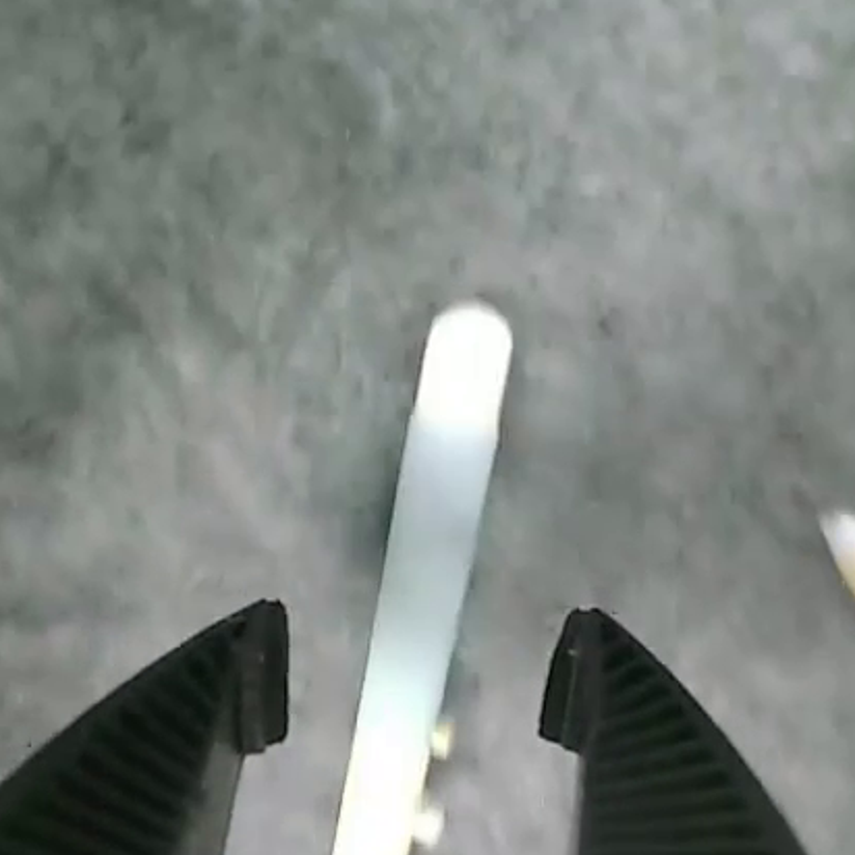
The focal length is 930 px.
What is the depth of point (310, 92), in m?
0.116
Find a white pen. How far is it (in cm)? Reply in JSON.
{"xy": [455, 428], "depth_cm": 13.1}
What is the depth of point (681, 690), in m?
0.109
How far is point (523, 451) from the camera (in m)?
0.133
